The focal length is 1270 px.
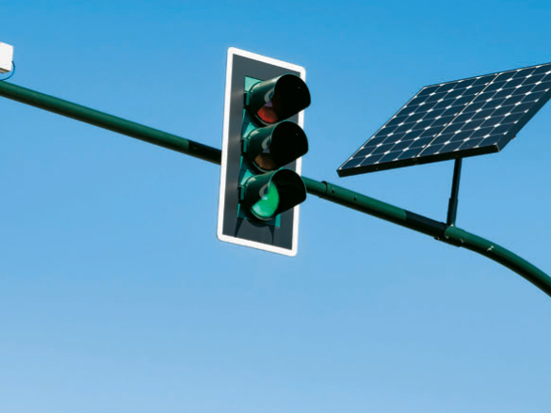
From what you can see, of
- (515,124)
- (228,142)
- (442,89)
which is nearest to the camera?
(228,142)

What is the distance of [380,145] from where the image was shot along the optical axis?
11744 millimetres

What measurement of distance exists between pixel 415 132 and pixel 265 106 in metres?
3.37

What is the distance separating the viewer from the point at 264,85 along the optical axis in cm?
851

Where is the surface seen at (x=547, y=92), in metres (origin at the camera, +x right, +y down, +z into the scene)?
(2.40, -1.01, 11.32)

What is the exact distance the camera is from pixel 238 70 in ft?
27.9

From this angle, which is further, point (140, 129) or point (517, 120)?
point (517, 120)

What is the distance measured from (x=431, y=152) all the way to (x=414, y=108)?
1.82m

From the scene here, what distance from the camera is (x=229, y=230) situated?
8317 millimetres

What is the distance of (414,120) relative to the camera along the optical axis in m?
12.1

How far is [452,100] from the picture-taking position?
40.4 ft

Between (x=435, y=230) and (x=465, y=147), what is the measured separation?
798 mm

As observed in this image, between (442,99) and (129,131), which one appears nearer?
(129,131)

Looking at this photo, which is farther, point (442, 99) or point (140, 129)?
point (442, 99)

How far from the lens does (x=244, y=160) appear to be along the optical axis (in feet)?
28.0

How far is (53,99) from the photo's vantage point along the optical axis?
816 cm

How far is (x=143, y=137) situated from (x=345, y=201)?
178 cm

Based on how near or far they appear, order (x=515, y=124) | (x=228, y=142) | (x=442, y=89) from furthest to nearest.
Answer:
(x=442, y=89) → (x=515, y=124) → (x=228, y=142)

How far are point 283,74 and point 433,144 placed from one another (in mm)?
2761

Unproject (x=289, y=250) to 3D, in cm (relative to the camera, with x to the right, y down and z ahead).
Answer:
(10, 31, 878)

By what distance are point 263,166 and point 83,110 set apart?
1252 millimetres

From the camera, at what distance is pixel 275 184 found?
28.0 ft

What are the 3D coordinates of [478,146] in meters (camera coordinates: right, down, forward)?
(1.67, -0.50, 10.51)
